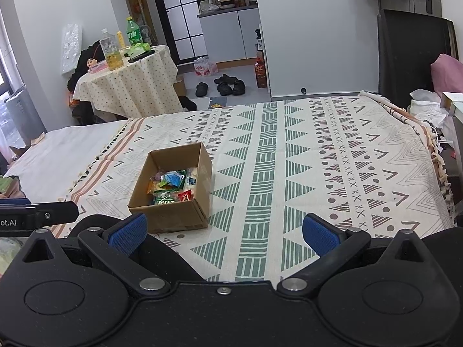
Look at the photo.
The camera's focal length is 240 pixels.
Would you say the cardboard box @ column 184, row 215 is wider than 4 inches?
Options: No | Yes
Yes

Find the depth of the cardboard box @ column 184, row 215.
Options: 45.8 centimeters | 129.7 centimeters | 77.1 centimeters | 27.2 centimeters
45.8 centimeters

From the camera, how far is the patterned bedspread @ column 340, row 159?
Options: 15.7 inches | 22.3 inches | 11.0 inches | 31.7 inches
22.3 inches

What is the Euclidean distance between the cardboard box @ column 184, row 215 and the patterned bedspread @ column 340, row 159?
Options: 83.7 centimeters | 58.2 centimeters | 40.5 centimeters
40.5 centimeters

